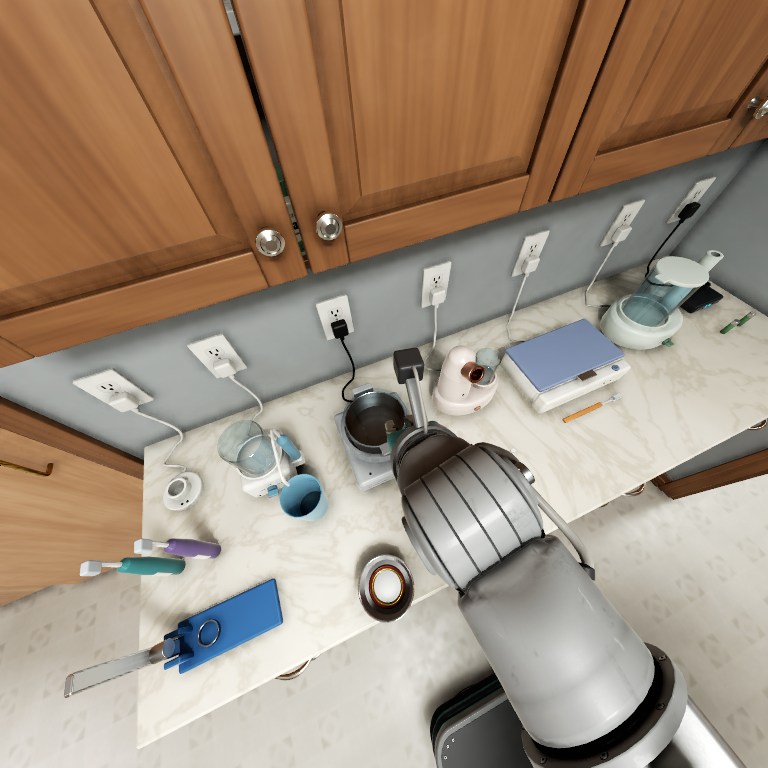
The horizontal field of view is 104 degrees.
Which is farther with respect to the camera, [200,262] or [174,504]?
[174,504]

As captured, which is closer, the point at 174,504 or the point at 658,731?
the point at 658,731

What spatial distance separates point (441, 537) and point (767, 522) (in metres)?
2.175

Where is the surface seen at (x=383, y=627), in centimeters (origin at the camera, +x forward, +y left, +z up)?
(123.7, 0.2, -100.7)

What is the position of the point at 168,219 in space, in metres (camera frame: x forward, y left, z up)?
(0.305, 0.220, 0.168)

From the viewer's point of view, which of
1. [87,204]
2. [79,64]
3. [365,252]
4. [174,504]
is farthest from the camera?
[174,504]

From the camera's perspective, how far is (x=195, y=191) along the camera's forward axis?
0.979 ft

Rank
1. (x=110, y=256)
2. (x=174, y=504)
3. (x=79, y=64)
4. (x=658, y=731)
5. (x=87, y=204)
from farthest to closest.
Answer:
(x=174, y=504)
(x=110, y=256)
(x=87, y=204)
(x=79, y=64)
(x=658, y=731)

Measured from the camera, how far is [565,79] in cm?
34.8

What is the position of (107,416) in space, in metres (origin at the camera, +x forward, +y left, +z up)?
(0.669, 0.618, -0.073)

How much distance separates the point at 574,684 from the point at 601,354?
84.7cm

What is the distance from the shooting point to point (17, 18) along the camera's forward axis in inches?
7.57

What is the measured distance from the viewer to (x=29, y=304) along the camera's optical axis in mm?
322

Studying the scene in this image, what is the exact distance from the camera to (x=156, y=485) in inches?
28.86

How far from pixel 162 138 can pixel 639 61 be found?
55.8 cm

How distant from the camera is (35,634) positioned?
4.210ft

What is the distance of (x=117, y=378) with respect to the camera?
0.594 meters

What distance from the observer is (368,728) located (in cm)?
108.5

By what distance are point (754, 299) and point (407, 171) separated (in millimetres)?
1281

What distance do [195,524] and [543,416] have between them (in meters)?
0.882

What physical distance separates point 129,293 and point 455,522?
0.417 metres

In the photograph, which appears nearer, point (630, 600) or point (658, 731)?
point (658, 731)

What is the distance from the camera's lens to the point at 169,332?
1.874 ft
